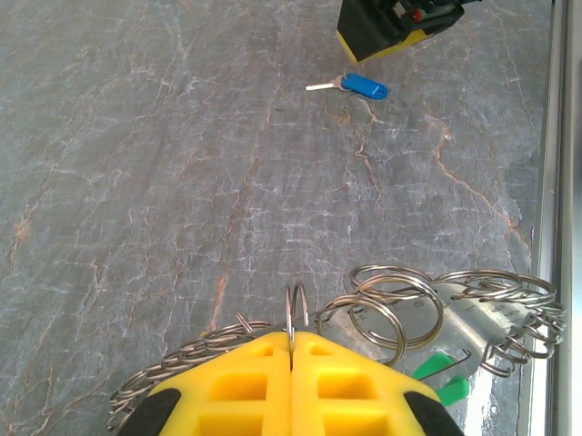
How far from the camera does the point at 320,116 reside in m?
0.337

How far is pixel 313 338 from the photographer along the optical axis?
86 mm

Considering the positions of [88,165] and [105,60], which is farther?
[105,60]

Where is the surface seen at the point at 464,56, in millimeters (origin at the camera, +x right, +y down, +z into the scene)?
(191, -175, 382)

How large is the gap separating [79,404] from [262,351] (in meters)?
0.186

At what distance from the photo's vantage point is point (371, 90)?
350mm

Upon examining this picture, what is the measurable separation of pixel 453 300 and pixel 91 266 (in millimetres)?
239

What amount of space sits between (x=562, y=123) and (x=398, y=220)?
194mm

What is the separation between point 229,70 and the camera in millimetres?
384

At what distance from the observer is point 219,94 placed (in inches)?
14.17

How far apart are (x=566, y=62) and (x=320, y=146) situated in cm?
29.1

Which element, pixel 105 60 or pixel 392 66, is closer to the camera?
pixel 392 66

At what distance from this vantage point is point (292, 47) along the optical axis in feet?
1.323

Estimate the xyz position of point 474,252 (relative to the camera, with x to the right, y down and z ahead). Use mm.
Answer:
(133, 24, 251)

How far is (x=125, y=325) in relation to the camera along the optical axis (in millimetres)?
231

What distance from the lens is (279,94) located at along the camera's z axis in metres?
0.358

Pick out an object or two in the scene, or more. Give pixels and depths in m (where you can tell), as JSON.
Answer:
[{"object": "large wire keyring", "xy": [400, 293]}, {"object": "grey marbled desk", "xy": [182, 163], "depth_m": 0.309}]

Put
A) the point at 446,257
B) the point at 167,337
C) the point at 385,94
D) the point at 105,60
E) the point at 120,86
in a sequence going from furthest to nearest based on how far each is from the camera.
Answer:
the point at 105,60
the point at 120,86
the point at 385,94
the point at 446,257
the point at 167,337
